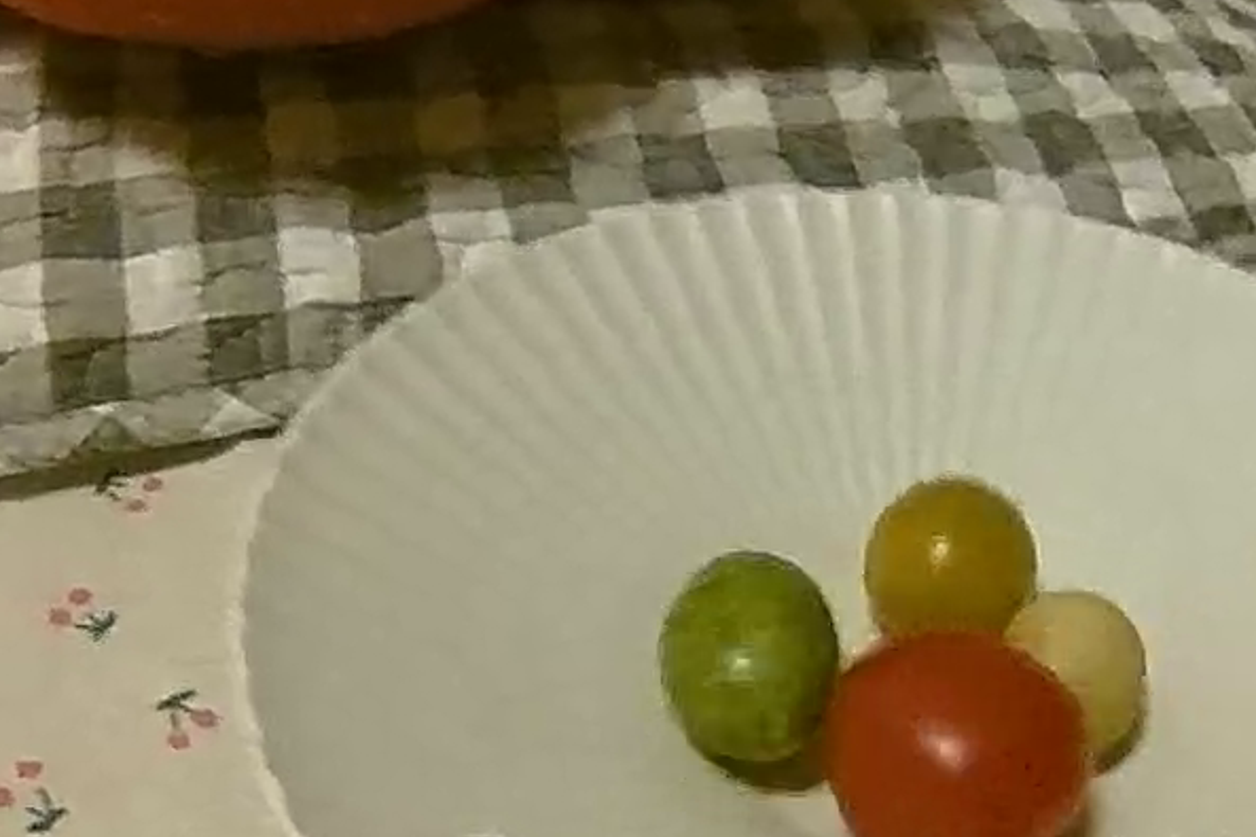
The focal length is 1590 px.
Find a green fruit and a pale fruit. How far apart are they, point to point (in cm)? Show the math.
Green fruit: at (748, 655), depth ≈ 22.7 cm
Pale fruit: at (1083, 662), depth ≈ 23.7 cm
Difference in the image plane ≈ 5.0 cm
Depth difference = 23.7 − 22.7 = 1.0 cm
Straight-line distance = √(difference in the image plane² + depth difference²) = √(5.0² + 1.0²) = 5.1 cm
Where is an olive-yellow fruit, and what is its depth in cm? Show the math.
Position in the image: (952, 551)
Edge pixels: (864, 560), (1036, 557)
Size in the image = √((1036 − 864)² + (560 − 557)²) = 172 px
Physical size ≈ 2.8 cm
Depth = focal length × physical size ÷ size in the image = 1590 × 2.8 ÷ 172 = 25.9 cm
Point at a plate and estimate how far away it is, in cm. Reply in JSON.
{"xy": [481, 460], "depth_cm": 25.1}
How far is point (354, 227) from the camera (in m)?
0.296
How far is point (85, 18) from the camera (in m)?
0.262
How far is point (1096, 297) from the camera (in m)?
0.298
